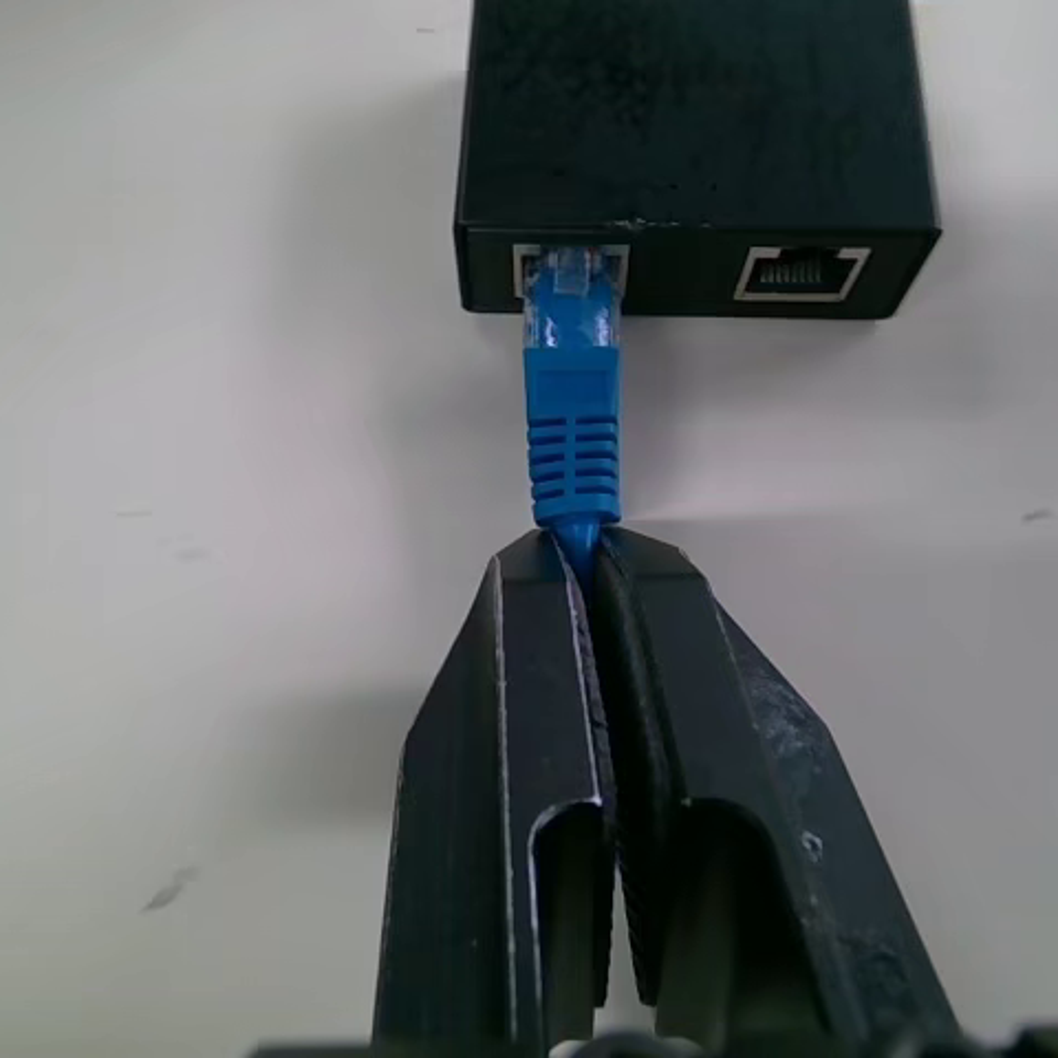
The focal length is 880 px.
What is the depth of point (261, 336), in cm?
12.0
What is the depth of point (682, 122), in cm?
10.1
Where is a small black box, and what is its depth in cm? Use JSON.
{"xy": [737, 144], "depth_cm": 10.0}
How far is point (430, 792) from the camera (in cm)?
6.3
